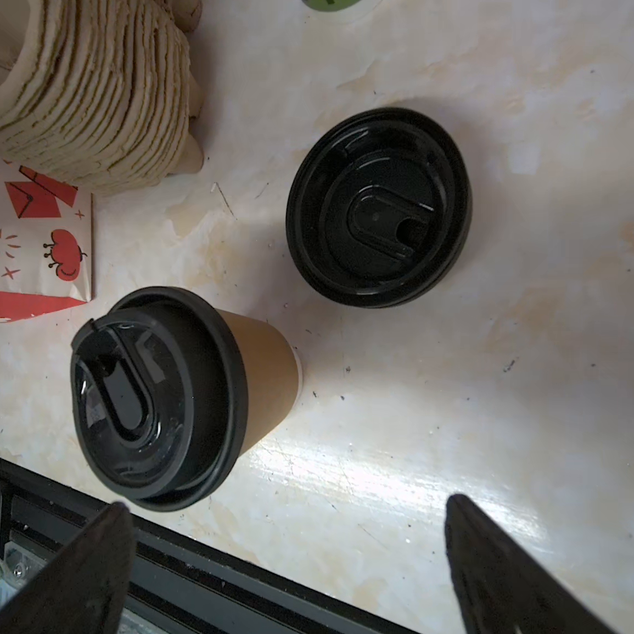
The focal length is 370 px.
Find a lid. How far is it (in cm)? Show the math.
Pixel: (380, 191)
Edge pixels: (287, 208), (471, 208)
Span in pixels = 471 - 287 = 184 px
Real span ≈ 9.1 cm
Depth = focal length × real span / span in pixels = 370 × 9.1 / 184 = 18.3 cm
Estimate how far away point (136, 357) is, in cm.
14.8
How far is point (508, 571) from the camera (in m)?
0.071
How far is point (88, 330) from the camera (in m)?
0.155
